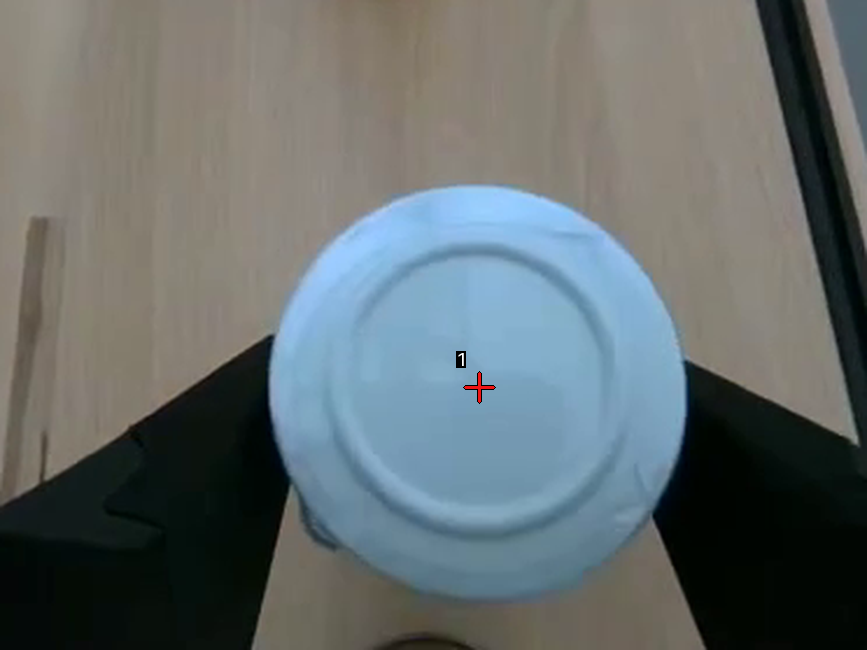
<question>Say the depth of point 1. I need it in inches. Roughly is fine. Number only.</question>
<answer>3</answer>
